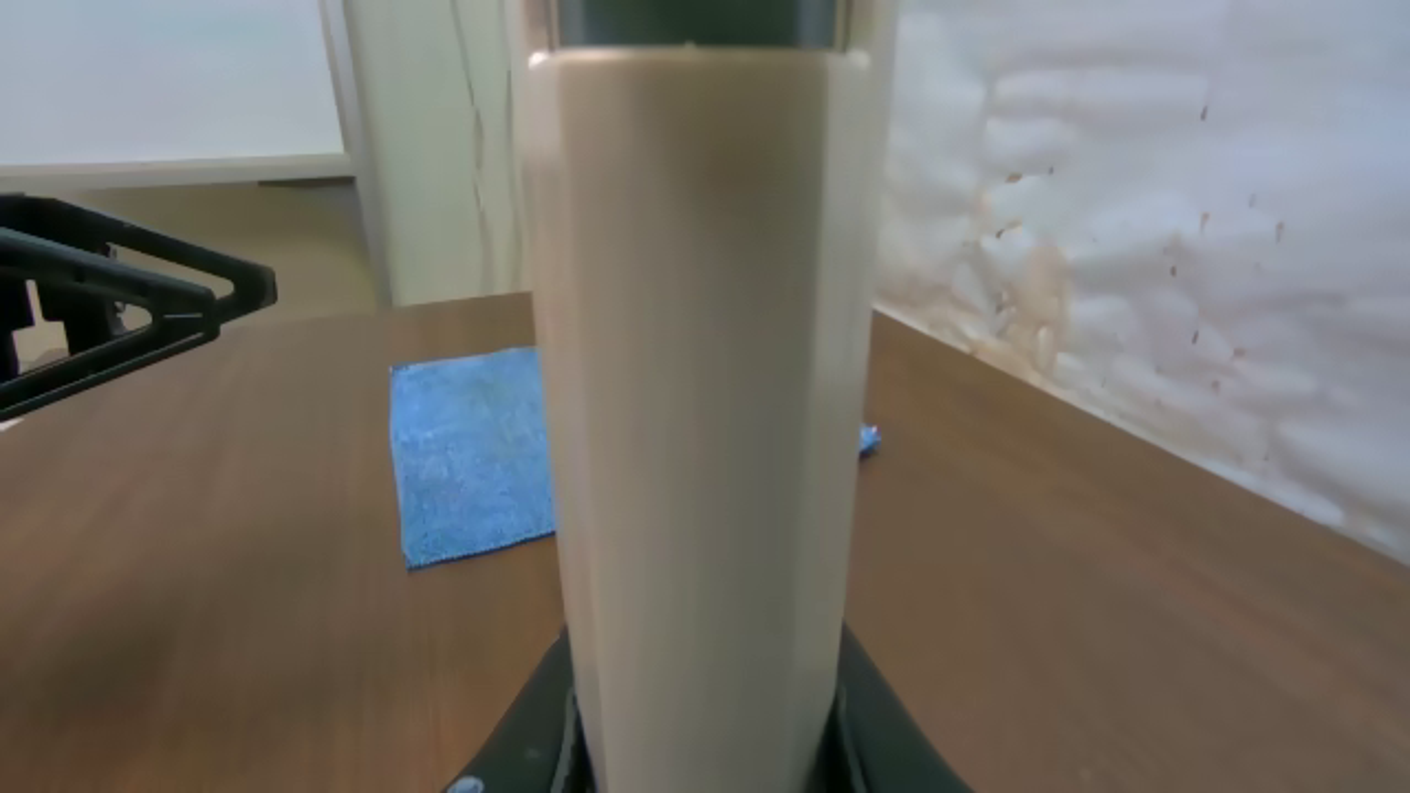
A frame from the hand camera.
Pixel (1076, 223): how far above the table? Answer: 13.2 cm
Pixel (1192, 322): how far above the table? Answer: 8.7 cm
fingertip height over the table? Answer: 17.5 cm
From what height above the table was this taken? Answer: 24.6 cm
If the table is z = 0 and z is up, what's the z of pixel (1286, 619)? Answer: 0.0 cm
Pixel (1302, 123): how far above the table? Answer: 21.1 cm
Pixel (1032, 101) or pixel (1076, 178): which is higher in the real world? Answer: Pixel (1032, 101)
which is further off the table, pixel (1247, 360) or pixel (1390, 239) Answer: Pixel (1390, 239)
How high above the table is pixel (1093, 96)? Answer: 22.0 cm
